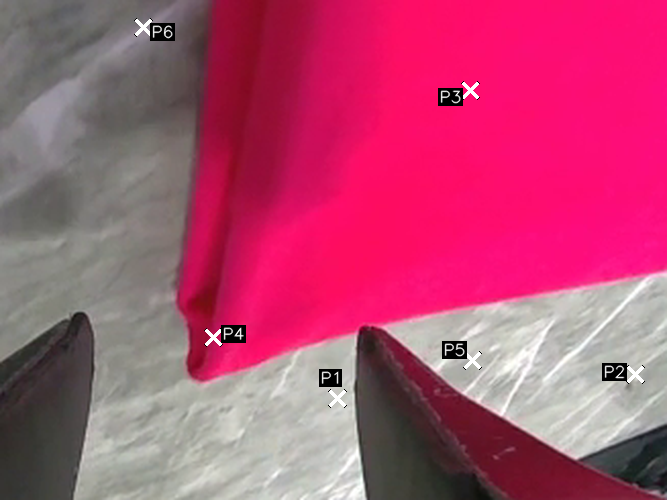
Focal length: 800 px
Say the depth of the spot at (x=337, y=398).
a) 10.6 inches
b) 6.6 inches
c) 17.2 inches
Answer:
a
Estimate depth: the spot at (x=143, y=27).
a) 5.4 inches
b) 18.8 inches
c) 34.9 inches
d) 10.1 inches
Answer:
a
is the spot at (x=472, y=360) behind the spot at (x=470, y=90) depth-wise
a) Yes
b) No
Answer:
a
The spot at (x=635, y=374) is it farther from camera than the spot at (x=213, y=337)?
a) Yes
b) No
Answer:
a
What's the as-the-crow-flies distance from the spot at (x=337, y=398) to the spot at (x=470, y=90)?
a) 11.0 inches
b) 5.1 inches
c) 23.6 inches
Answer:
b
